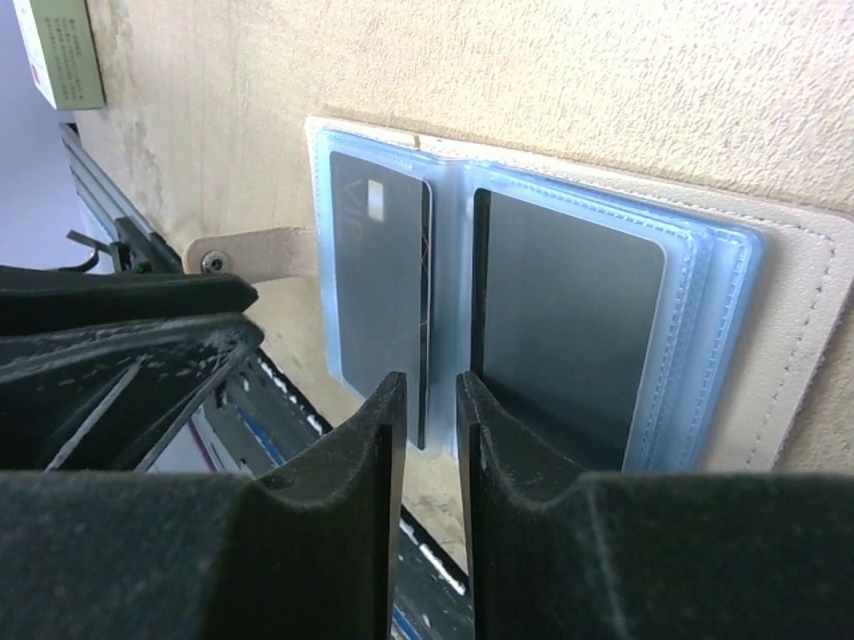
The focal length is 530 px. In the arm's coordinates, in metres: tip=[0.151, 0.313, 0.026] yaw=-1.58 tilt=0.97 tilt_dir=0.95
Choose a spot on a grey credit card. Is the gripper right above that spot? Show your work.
Grey credit card: at (380, 206)
Going straight down, the gripper lands at: (471, 366)
Offset right in the image ≈ -0.031 m
Offset up in the image ≈ 0.045 m
Image right, in the arm's axes = (cos(yaw), sin(yaw)) = (cos(-1.58), sin(-1.58)) = (-0.009, -1.000)
Image up, in the arm's axes = (-sin(yaw), cos(yaw)) = (1.000, -0.009)
Move = offset right · image right + offset up · image up = -0.031 · (-0.009, -1.000) + 0.045 · (1.000, -0.009) = (0.045, 0.031) m
Target = tip + move = (0.151, 0.313) + (0.045, 0.031) = (0.196, 0.344) m
Length of the move = √(0.045² + 0.031²) = 0.055 m
Lined up (within 0.02 m)? 0.055 ≥ 0.02, so no
